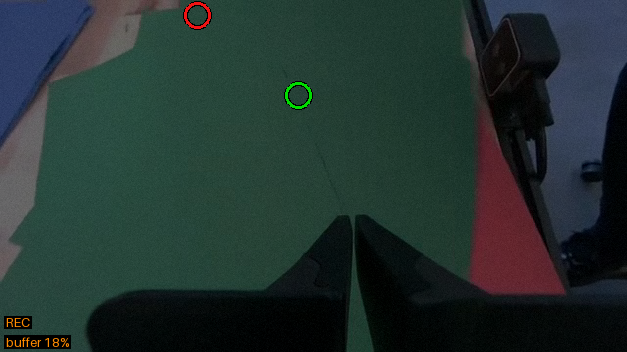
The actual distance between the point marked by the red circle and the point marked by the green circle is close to 6 inches.
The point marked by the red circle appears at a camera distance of 13 inches.
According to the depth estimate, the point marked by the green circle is 11 inches from the camera.
